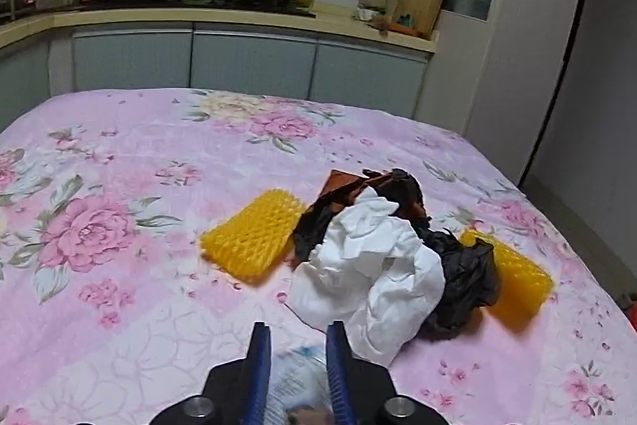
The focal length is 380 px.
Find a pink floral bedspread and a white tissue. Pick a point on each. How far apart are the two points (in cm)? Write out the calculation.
Pink floral bedspread: pixel (54, 296), depth ~ 19.9 cm
White tissue: pixel (371, 276), depth ~ 19.5 cm
Gap across the image ~ 18.7 cm
Depth gap = 19.9 - 19.5 = 0.4 cm
Total distance = sqrt(gap across the image**2 + depth gap**2) = sqrt(18.7**2 + 0.4**2) = 18.7 cm
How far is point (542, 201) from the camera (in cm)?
213.4
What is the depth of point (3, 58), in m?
0.60
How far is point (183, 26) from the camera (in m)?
0.92
